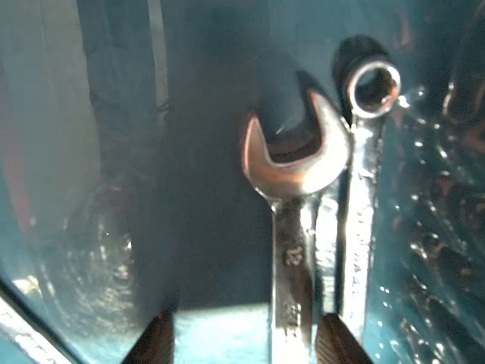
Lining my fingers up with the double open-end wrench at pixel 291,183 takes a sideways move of 1.2 cm to the right.
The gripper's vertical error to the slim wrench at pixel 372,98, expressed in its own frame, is 6.4 cm up.
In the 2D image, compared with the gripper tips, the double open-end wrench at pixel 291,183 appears higher.
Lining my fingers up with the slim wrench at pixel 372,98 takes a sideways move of 3.0 cm to the right.
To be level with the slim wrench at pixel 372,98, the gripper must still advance 1.1 cm.
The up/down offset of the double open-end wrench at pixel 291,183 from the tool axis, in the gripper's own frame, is 4.5 cm up.
